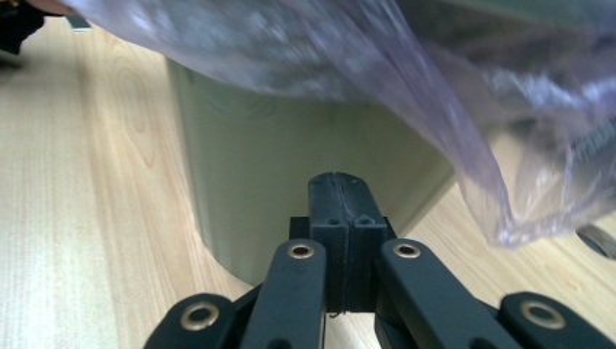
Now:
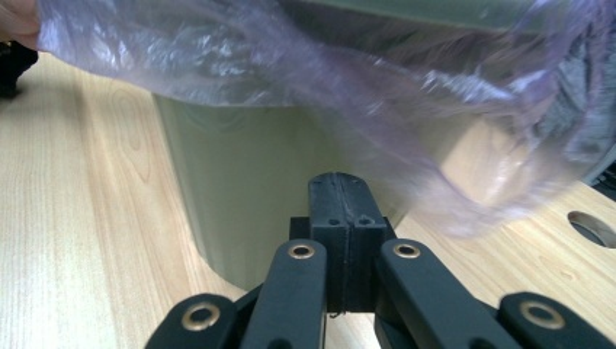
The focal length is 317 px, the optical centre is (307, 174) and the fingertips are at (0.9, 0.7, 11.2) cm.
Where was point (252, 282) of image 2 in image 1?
[258, 277]
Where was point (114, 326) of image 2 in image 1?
[114, 315]
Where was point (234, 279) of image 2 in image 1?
[240, 273]
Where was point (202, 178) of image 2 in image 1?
[219, 168]
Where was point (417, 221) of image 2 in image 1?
[425, 223]
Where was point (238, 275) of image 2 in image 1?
[244, 269]
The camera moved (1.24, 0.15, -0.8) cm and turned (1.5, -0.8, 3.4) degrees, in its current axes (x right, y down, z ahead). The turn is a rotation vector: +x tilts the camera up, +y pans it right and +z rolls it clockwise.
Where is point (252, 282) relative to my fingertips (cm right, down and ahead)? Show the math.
Match in image 1: (258, 277)
Lens distortion: small
Corrected for the turn = (258, 277) rotated by (-1.5, 0.8, -3.4) degrees = (269, 289)
Shift in x = 269 - 252 = 17 px
Pixels from centre = 269 - 307 = -38 px
Depth = (focal length * move right - pixels from centre * move ahead) / shift = (317 * 1.24 - (-38) * (-0.8)) / 17 = (393.08 - 30.4) / 17 = 362.68 / 17 = 21.3 cm
Right of the camera = (x - centre x) * depth / focal length = (252 - 307) * 21.3 / 317 = -3.7 cm
Down from the camera = (y - centre y) * depth / focal length = (282 - 174) * 21.3 / 317 = 7.3 cm
From the fingertips = (right, down, depth) - fingertips = (-3.7, 7.3, 21.3) - (0.9, 0.7, 11.2) = (-4.6, 6.6, 10.1) cm
Between the fingers? no
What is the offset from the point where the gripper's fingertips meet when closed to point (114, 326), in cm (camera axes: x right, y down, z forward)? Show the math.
Match in image 1: (114, 315)
Lens distortion: small
Corrected for the turn = (114, 315) rotated by (-1.5, 0.8, -3.4) degrees = (127, 335)
Shift in x = 127 - 114 = 13 px
Pixels from centre = 127 - 307 = -180 px
Depth = (focal length * move right - pixels from centre * move ahead) / shift = (317 * 1.24 - (-180) * (-0.8)) / 13 = (393.08 - 144) / 13 = 249.08 / 13 = 19.2 cm
Right of the camera = (x - centre x) * depth / focal length = (114 - 307) * 19.2 / 317 = -11.7 cm
Down from the camera = (y - centre y) * depth / focal length = (326 - 174) * 19.2 / 317 = 9.2 cm
From the fingertips = (right, down, depth) - fingertips = (-11.7, 9.2, 19.2) - (0.9, 0.7, 11.2) = (-12.6, 8.5, 8.0) cm
Between the fingers? no
